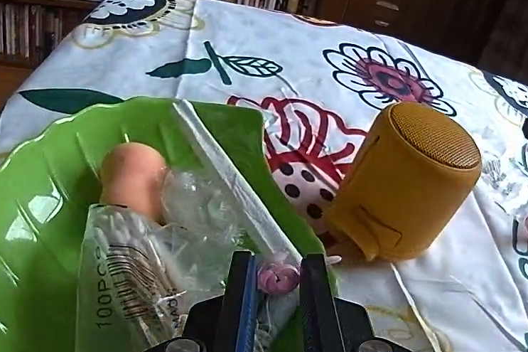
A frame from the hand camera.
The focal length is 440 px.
Prompt: To make the yellow speaker's bounding box enclose the white strip as well, do you extend it on the right or left side?
Response: left

Prompt: Which arrow key, left or right, moves a cursor on this image from the yellow speaker toward the white strip?
Response: left

